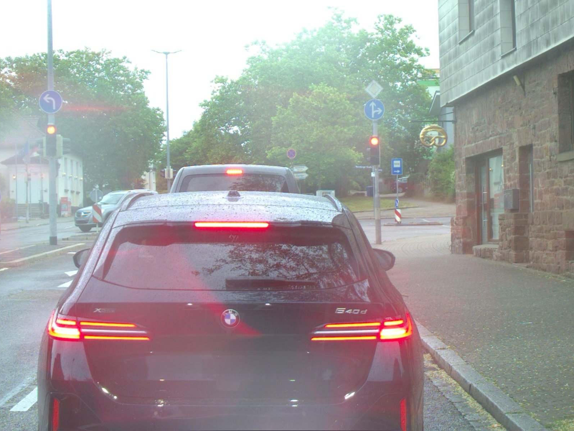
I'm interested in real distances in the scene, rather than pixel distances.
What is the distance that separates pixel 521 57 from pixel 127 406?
659 inches

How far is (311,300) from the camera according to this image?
5.36 m

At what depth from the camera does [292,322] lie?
5.35 meters

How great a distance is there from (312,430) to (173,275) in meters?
0.89

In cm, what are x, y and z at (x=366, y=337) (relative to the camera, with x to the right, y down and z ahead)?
(35, 53, 540)

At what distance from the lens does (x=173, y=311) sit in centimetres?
533

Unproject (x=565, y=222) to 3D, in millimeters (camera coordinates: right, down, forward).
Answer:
(4291, 99, 18990)

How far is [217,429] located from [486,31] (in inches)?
755

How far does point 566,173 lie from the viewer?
19255 millimetres

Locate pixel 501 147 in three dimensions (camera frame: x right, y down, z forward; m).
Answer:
(4.09, -1.29, 23.43)

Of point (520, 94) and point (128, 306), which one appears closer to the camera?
point (128, 306)

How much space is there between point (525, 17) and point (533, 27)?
1828mm

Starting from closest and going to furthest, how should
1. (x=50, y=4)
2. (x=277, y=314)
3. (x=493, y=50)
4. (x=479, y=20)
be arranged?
(x=277, y=314)
(x=493, y=50)
(x=479, y=20)
(x=50, y=4)

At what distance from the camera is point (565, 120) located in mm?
19260

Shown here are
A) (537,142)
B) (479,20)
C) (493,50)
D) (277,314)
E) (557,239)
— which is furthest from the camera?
(479,20)

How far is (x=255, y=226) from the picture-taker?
5311mm

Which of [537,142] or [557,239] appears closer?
[557,239]

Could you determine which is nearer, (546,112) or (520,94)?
(546,112)

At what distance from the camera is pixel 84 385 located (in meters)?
5.34

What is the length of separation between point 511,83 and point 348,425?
59.7 ft

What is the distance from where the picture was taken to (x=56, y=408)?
210 inches

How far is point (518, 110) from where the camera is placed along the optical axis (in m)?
22.2

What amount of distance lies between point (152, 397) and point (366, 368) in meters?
0.93
